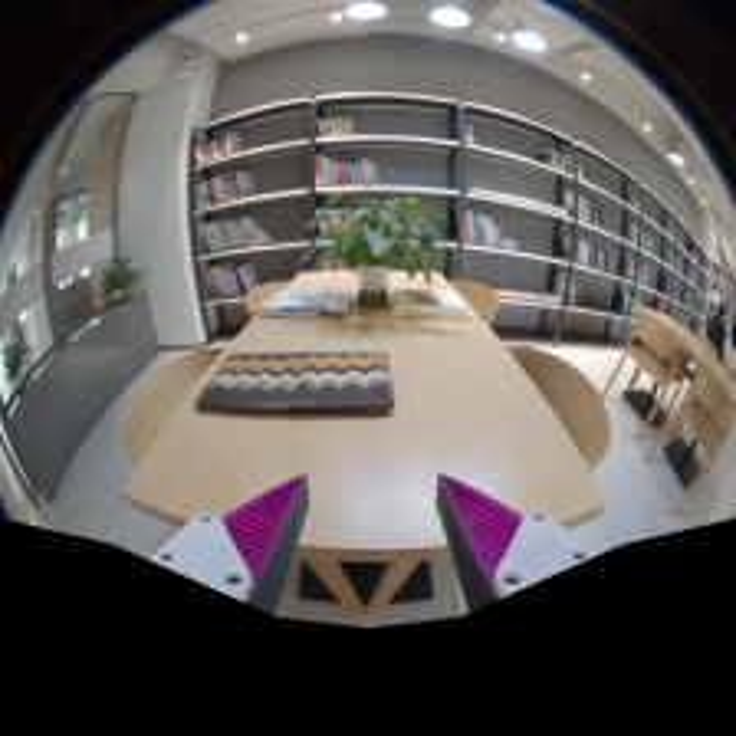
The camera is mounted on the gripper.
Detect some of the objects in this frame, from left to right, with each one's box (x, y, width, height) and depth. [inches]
light wooden table: [125, 309, 480, 302], 17.3 in
wooden chair: [125, 348, 98, 119], 20.8 in
folded zigzag patterned cloth: [197, 352, 197, 62], 19.2 in
wooden chair: [243, 279, 46, 36], 47.2 in
green potted plant: [299, 184, 148, 125], 26.1 in
book: [391, 289, 79, 30], 31.0 in
wooden chair: [450, 279, 49, 46], 45.7 in
wooden chair: [509, 348, 102, 122], 23.8 in

